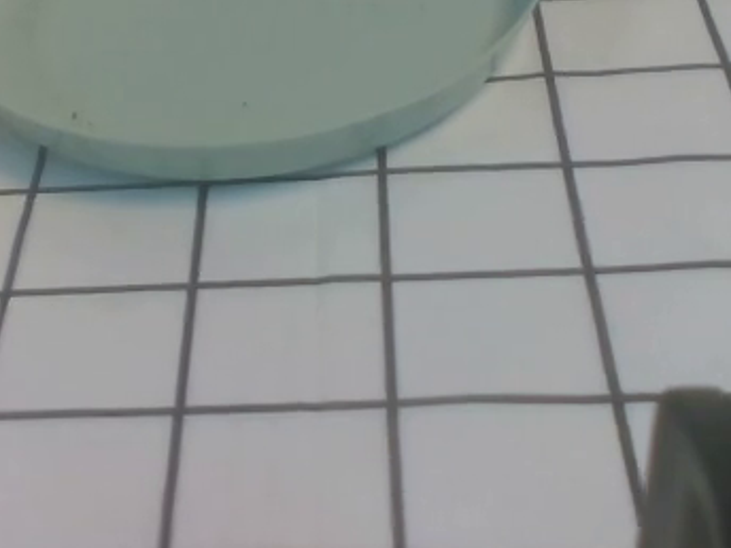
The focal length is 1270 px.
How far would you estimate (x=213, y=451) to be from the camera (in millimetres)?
281

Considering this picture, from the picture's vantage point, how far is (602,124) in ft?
1.174

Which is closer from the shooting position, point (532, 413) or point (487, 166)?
point (532, 413)

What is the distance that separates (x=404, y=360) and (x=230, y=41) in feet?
0.443

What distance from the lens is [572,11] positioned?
0.397 meters

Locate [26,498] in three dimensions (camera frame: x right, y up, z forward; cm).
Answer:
(-7.3, -4.9, 27.3)

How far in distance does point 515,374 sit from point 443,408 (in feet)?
0.063

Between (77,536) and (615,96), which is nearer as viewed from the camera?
(77,536)

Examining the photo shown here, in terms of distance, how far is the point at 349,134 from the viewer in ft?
1.103

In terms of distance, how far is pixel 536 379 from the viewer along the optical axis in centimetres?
29.4

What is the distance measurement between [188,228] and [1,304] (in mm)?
52

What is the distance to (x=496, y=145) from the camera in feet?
1.159

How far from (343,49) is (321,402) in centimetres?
13.2

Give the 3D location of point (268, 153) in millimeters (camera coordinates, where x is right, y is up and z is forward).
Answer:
(-25, 31, 331)

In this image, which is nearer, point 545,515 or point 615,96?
point 545,515

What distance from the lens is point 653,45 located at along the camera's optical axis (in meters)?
0.383

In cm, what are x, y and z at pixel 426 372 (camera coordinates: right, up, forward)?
(1.4, -2.3, 29.6)

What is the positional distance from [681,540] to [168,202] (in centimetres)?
24.6

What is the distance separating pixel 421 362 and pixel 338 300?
0.092ft

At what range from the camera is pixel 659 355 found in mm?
299

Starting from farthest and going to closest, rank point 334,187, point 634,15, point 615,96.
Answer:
point 634,15 → point 615,96 → point 334,187

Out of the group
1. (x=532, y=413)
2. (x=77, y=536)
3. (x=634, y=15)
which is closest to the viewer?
(x=77, y=536)

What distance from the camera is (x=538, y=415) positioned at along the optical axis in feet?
0.941
